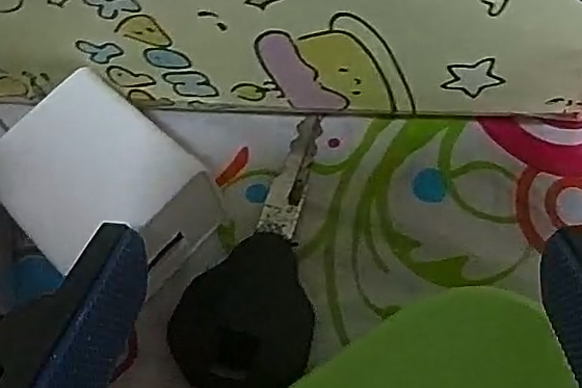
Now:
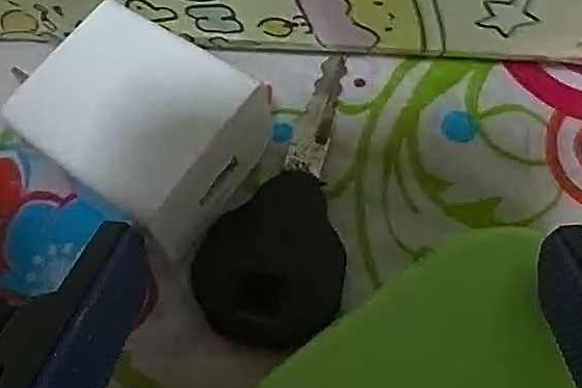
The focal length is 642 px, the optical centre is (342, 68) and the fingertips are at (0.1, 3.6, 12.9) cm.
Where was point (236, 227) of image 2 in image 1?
[210, 287]
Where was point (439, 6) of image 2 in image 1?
[402, 72]
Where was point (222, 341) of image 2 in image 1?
out of view
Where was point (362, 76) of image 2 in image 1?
[336, 136]
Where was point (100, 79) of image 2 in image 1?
[62, 151]
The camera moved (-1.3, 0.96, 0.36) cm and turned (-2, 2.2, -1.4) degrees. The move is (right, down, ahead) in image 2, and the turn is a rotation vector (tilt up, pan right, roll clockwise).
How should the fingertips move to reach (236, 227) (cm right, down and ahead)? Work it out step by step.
Same point in image 1: (210, 287)
Lens distortion: too large to triangulate
Depth by eye ≈ 13.0 cm
Right of the camera = (x − centre x) × depth ÷ focal length = (236 − 342) × 13.0 ÷ 642 = -2.1 cm
Down from the camera = (y − centre y) × depth ÷ focal length = (227 − 68) × 13.0 ÷ 642 = 3.2 cm
From the fingertips = (right, down, depth) − fingertips = (-2.1, 3.2, 13.0) − (0.1, 3.6, 12.9) = (-2.2, -0.4, 0.1) cm
Between the fingers? maybe
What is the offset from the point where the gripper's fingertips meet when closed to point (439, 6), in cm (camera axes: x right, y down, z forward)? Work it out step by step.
Same point in image 1: (402, 72)
Lens distortion: small
With the camera's turn undone = (402, 72) rotated by (2, -2.2, 1.4) degrees = (377, 51)
Parallax in x = 377 − 439 = -62 px
Pixels from centre = 377 − 342 = 35 px
Depth = (focal length × move right − pixels from centre × move ahead) ÷ parallax = (642 × (-1.3) − 35 × 0.36) ÷ (-62) = (-834.6 − 12.6) ÷ (-62) = -847.2 ÷ (-62) = 13.7 cm
Right of the camera = (x − centre x) × depth ÷ focal length = (439 − 342) × 13.7 ÷ 642 = 2.1 cm
Down from the camera = (y − centre y) × depth ÷ focal length = (6 − 68) × 13.7 ÷ 642 = -1.3 cm
From the fingertips = (right, down, depth) − fingertips = (2.1, -1.3, 13.7) − (0.1, 3.6, 12.9) = (2.0, -4.9, 0.8) cm
Between the fingers? no
